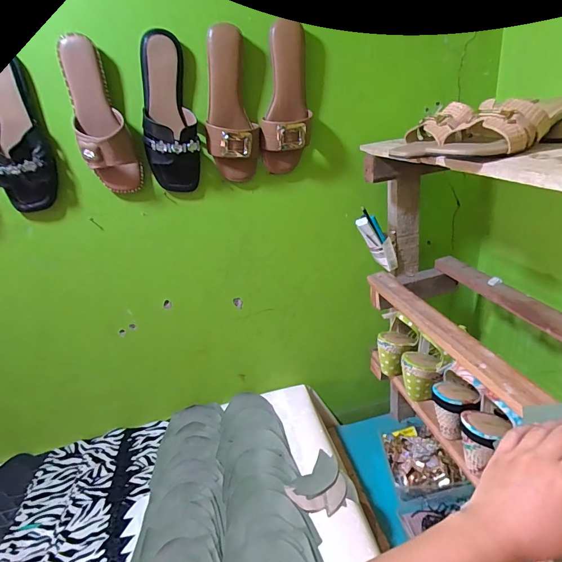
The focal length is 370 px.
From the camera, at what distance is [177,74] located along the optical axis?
65.0cm

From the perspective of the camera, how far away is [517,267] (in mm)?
820

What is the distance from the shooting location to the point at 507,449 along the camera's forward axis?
339mm

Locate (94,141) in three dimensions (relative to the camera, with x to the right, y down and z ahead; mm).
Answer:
(-312, -234, 622)

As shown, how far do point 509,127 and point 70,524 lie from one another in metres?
0.953

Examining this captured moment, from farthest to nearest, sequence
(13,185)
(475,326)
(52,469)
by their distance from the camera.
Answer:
(475,326), (52,469), (13,185)

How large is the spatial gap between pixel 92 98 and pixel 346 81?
0.465 m

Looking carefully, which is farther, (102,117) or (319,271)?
(319,271)

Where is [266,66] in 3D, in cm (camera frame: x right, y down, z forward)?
(-2.7, -39.5, 68.5)

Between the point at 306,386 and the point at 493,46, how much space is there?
85.6cm

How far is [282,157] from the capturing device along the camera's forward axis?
0.744 m

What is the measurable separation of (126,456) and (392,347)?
0.634 meters

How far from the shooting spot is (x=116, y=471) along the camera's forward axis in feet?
2.627

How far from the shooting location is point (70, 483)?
0.798 meters

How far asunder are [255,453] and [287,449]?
68 millimetres

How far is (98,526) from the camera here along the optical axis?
0.689 meters

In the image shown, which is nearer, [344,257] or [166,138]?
[166,138]

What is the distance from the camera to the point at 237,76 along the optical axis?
664mm

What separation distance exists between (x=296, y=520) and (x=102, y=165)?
0.710 m

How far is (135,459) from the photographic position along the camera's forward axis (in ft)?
2.691

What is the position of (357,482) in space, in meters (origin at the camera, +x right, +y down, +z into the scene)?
(0.174, 0.455, 0.843)

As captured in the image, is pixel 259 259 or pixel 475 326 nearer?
pixel 259 259

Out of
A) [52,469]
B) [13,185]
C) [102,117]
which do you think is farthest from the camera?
[52,469]
